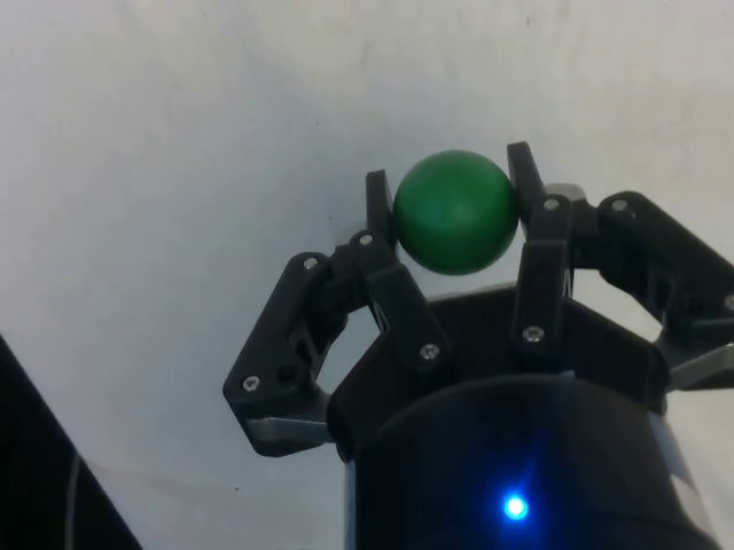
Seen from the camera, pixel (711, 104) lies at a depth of 36 centimeters.
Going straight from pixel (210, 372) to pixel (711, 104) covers 36 centimeters.
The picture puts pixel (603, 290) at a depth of 43 centimeters.
